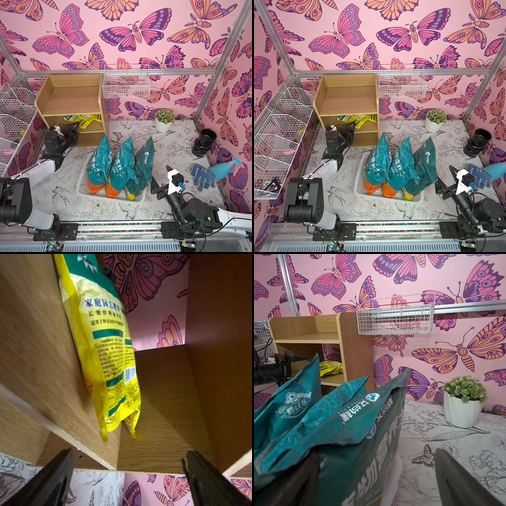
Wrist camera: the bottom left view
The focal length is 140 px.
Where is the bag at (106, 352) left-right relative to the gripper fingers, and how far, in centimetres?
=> 2.1 centimetres left.
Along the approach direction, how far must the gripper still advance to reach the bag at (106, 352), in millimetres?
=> Something like 54 millimetres.
